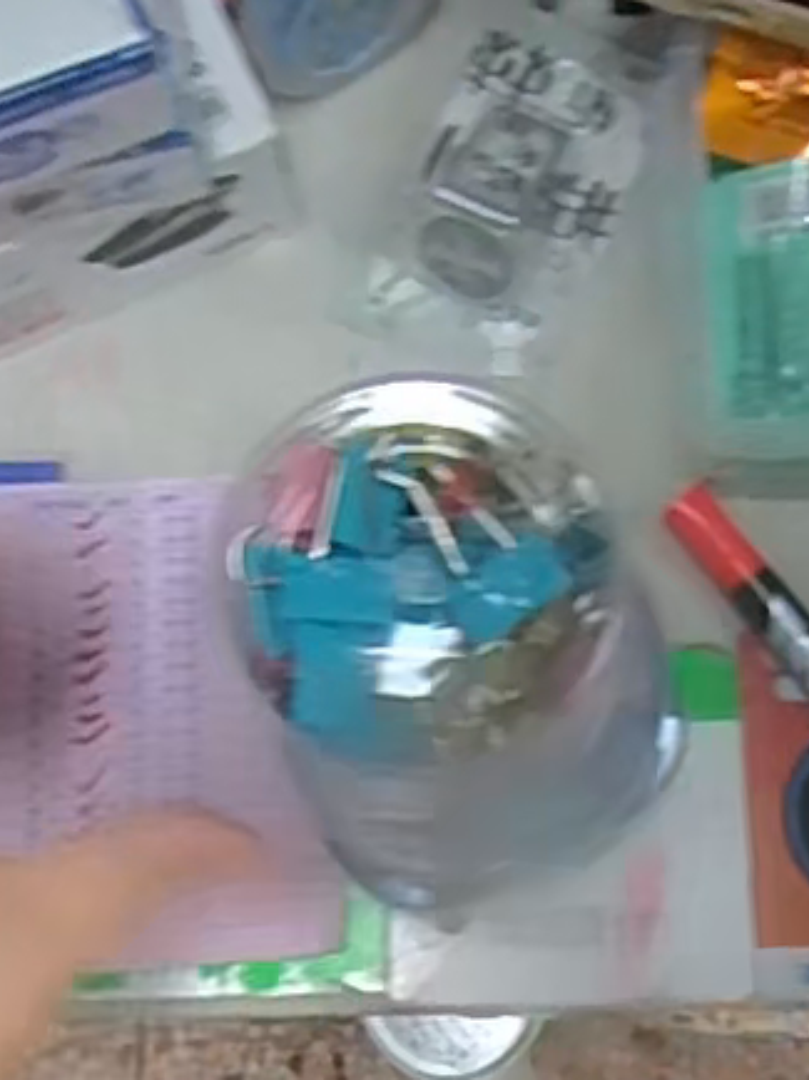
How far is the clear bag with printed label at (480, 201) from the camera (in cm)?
45.0
